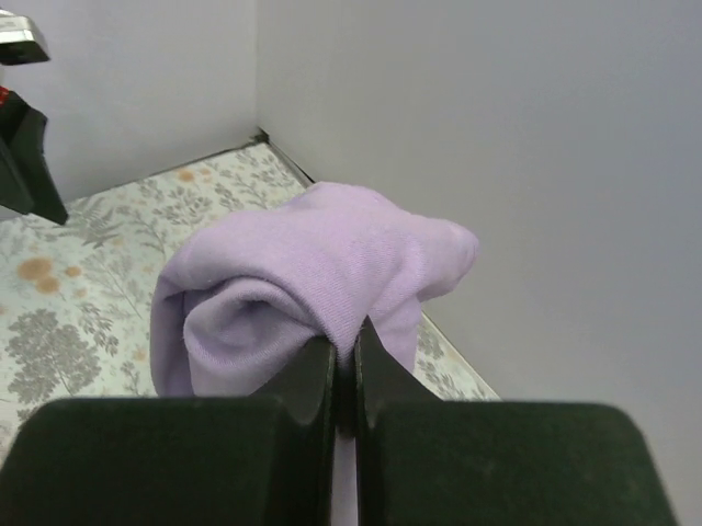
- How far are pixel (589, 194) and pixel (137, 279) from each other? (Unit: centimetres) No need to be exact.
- around 64 cm
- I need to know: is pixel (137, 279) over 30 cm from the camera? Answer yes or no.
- yes
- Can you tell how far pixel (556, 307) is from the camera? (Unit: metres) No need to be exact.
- around 0.54 m
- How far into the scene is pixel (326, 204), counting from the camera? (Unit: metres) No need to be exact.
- around 0.15 m
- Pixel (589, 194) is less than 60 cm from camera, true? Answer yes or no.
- yes
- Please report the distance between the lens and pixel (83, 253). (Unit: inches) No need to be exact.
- around 27 in
